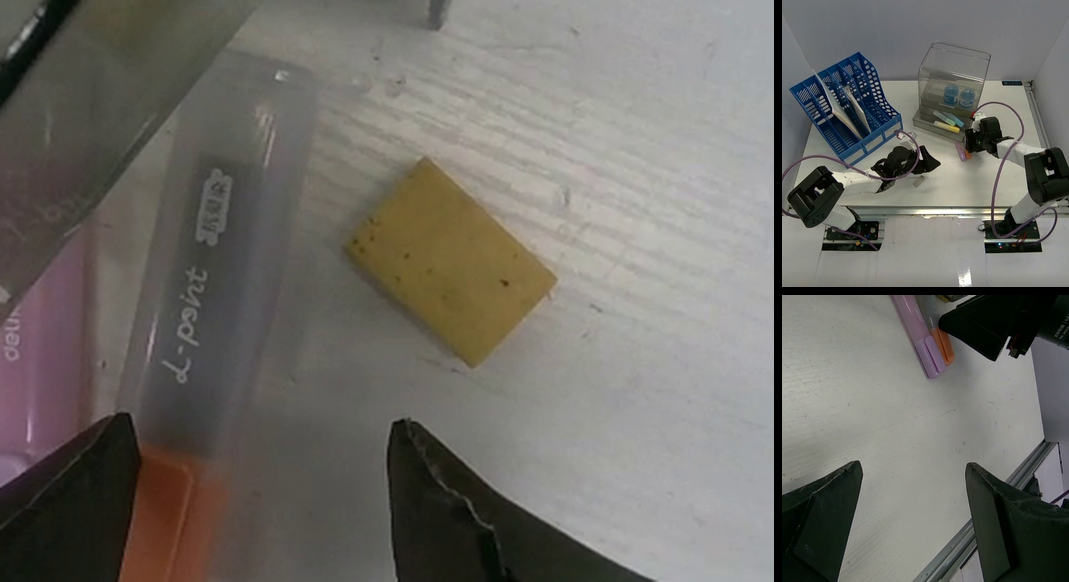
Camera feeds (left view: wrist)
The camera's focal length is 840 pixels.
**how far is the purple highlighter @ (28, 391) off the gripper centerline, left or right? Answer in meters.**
Left: 0.044 metres

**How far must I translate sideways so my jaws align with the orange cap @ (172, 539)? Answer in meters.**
Left: 0.016 metres

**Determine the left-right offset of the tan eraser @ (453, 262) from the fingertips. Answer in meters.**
Right: 0.034 metres

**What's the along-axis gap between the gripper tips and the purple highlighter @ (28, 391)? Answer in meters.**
Approximately 0.011 metres

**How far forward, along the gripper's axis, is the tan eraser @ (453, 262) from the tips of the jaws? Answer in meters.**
Approximately 0.023 metres

